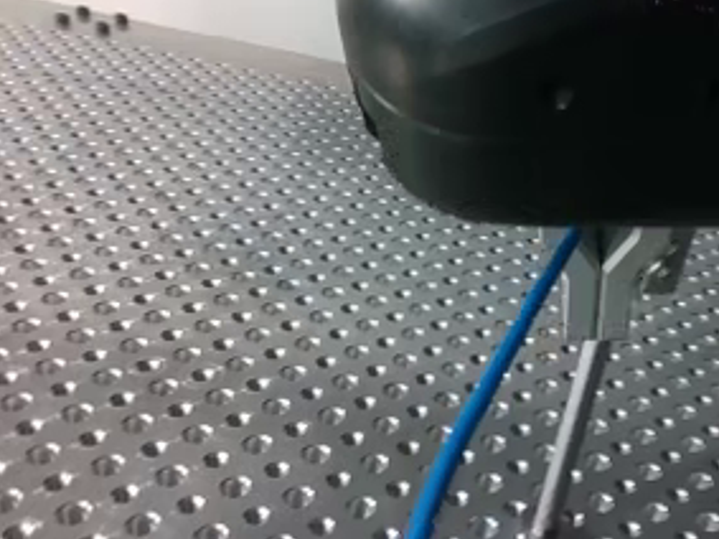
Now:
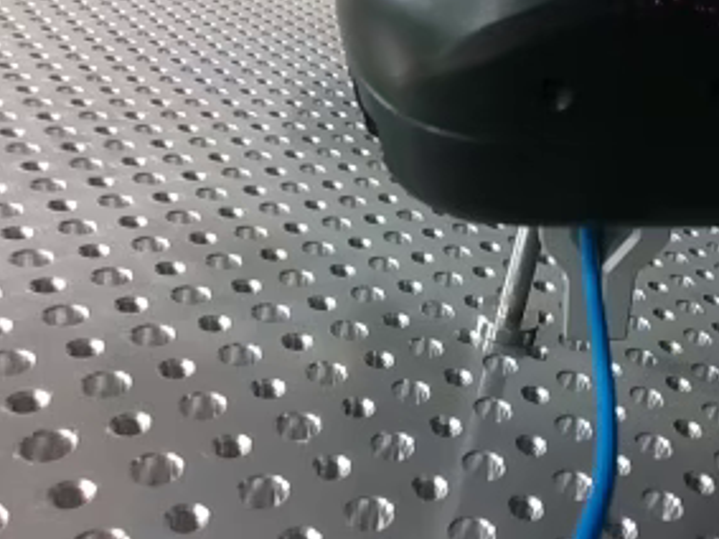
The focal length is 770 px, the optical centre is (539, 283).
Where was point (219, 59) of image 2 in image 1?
[254, 206]
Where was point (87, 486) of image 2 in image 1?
out of view
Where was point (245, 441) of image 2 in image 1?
out of view
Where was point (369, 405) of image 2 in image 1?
out of view
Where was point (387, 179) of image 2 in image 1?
[421, 352]
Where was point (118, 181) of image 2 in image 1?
[194, 407]
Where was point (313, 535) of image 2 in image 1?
out of view
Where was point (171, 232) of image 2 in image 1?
[249, 468]
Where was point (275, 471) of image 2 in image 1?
out of view
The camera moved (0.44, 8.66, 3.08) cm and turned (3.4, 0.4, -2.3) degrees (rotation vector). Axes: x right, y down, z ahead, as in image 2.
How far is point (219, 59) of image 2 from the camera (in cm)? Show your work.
In image 1: (254, 206)
Lens distortion: small
Without the rotation = (254, 206) rotated by (-3.4, -0.4, 2.3) degrees = (252, 240)
Disparity in y = 240 − 59 = 181 px
Pixels from centre = 240 − 283 = -43 px
Depth = (focal length × move down − pixels from centre × move ahead) / disparity = (770 × 8.66 − (-43) × 3.08) / 181 = (6668.2 − (-132.44)) / 181 = 6800.64 / 181 = 37.6 cm
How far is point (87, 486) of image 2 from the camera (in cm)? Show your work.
In image 1: out of view, so can't triangulate
Depth by eye ≈ 13.7 cm
